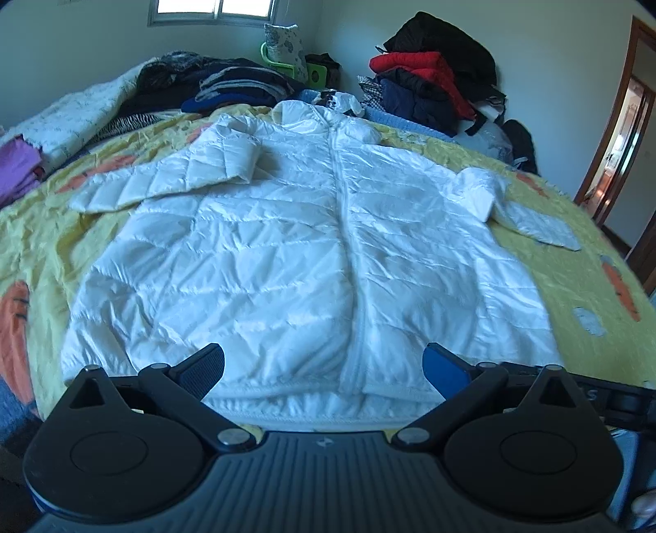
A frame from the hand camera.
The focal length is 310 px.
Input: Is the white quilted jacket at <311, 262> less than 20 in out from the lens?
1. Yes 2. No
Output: 1.
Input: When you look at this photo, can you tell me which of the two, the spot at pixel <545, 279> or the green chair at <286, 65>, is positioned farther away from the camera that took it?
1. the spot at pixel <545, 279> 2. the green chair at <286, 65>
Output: 2.
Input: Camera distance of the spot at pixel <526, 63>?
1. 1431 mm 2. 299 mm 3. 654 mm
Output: 1.
